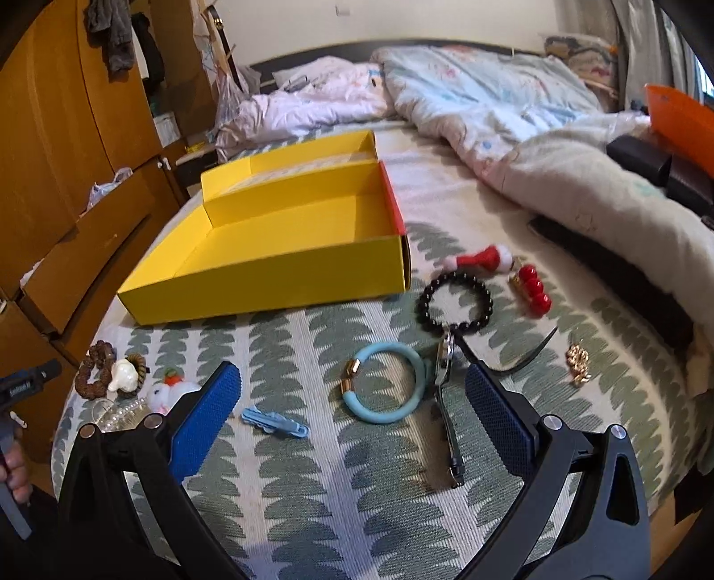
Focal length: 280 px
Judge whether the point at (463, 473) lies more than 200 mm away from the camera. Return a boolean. false
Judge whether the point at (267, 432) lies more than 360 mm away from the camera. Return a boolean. false
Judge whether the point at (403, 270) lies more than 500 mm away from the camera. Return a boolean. false
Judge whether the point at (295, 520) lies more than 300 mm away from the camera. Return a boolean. false
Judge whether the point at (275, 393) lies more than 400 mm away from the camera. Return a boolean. false
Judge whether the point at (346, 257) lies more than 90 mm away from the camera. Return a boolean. true
